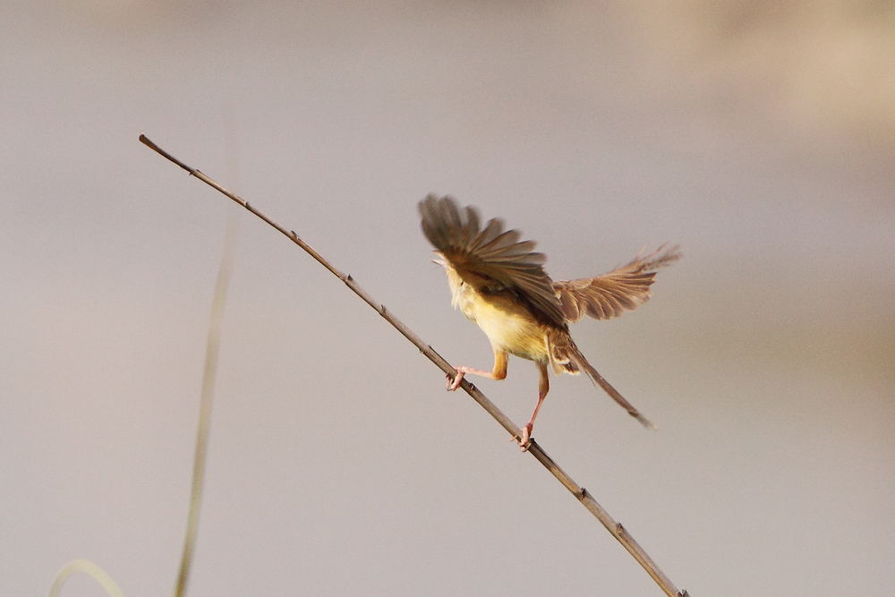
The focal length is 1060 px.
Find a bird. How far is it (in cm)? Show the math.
Position in the image: (529, 296)
Endpoints: (423, 234), (654, 425)
Size in pixels = sqrt((654 - 423)^2 + (425 - 234)^2) = 300 px
Real size ≈ 9.3 cm
Distance from the camera = focal length * real size / size in pixels = 1060 * 9.3 / 300 = 32.9 cm
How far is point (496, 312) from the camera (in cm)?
33.3
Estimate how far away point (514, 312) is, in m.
0.330
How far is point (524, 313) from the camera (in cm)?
32.7
